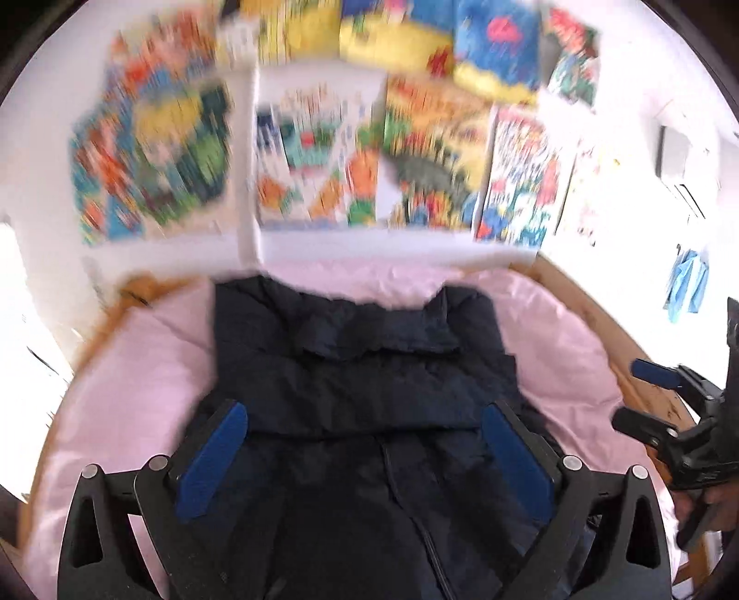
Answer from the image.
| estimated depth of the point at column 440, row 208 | 0.637 metres. |
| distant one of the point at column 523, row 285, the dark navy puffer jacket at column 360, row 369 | The point at column 523, row 285. |
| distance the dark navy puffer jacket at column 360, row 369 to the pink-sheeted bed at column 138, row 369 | 0.327 metres. |
